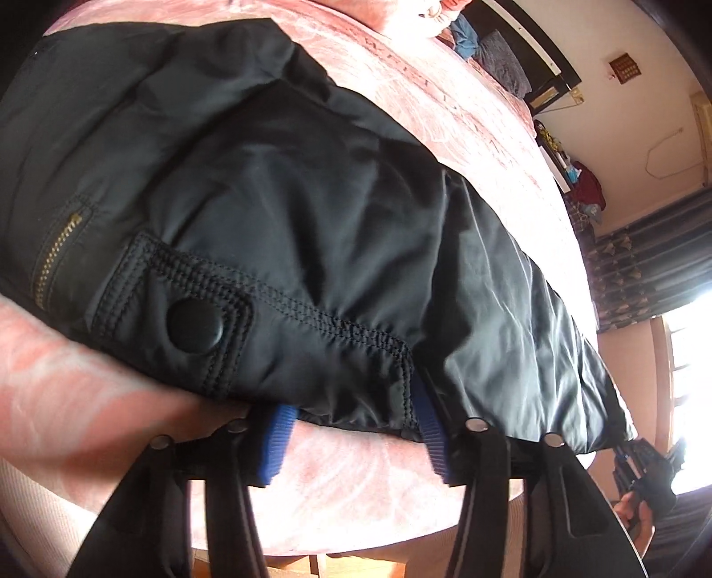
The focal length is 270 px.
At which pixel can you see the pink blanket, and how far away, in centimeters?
(485,134), 41.8 centimeters

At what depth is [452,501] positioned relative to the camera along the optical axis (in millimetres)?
143

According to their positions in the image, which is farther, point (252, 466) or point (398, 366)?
point (398, 366)

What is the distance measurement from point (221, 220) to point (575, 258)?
84.3 centimetres

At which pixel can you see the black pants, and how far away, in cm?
[285,231], 10.6 cm

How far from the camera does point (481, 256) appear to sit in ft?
0.510

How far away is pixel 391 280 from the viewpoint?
0.402 ft

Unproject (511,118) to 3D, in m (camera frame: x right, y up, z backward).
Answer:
(0.602, 0.704, -0.741)

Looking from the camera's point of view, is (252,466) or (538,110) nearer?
(252,466)

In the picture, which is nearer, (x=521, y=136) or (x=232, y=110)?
(x=232, y=110)

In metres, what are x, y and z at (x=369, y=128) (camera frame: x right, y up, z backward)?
(0.010, 0.120, -0.161)

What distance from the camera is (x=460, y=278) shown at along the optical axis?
0.138m

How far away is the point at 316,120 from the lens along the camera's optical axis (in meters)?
0.129

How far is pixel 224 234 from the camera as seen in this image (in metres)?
0.093

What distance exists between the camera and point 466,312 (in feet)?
0.435

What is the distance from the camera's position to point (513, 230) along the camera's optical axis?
0.323m

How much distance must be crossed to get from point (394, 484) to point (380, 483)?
0.033ft

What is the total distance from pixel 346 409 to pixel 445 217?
12.0 centimetres

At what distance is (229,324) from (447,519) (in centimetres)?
19.1
